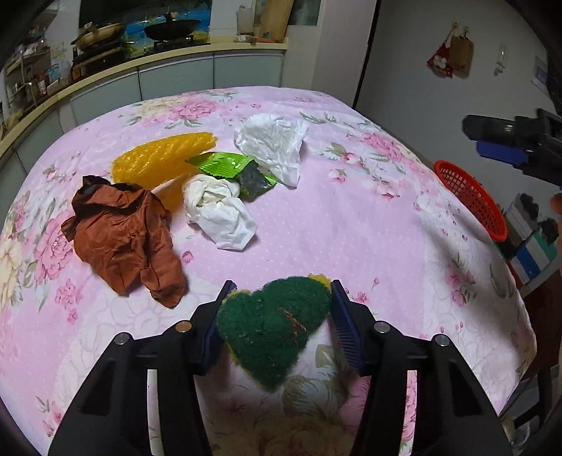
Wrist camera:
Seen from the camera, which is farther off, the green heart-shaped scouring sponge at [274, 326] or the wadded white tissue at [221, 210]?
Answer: The wadded white tissue.
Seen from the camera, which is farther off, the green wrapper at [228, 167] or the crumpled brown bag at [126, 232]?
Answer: The green wrapper.
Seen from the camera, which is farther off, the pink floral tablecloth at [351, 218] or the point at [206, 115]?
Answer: The point at [206, 115].
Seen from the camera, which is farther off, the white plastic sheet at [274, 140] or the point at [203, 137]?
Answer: The white plastic sheet at [274, 140].
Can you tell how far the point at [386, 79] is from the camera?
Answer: 62.7 in.
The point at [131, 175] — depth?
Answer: 3.9 in.
